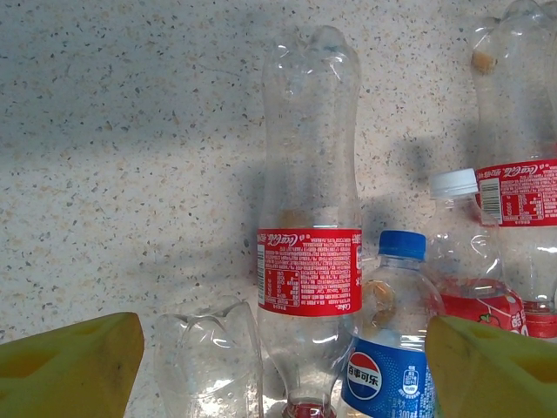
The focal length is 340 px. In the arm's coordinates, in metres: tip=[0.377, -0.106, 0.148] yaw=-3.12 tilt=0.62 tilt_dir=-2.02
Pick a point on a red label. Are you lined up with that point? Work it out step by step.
Red label: pixel (309, 270)
Spot straight below the gripper: (221, 275)
Offset right in the picture ≈ 0.037 m
Offset up in the picture ≈ 0.008 m
Picture right, in the arm's axes = (cos(yaw), sin(yaw)) = (cos(-3.12), sin(-3.12)) = (-1.000, -0.022)
Picture up, in the arm's axes = (-sin(yaw), cos(yaw)) = (0.022, -1.000)
Move = offset right · picture right + offset up · picture up = 0.037 · (-1.000, -0.022) + 0.008 · (0.022, -1.000) = (-0.037, -0.009) m
New position = tip + move = (0.377, -0.106) + (-0.037, -0.009) = (0.340, -0.115) m
Distance to move = √((-0.037)² + (-0.009)²) = 0.038 m
Lined up (within 0.02 m)? 0.038 ≥ 0.02, so no
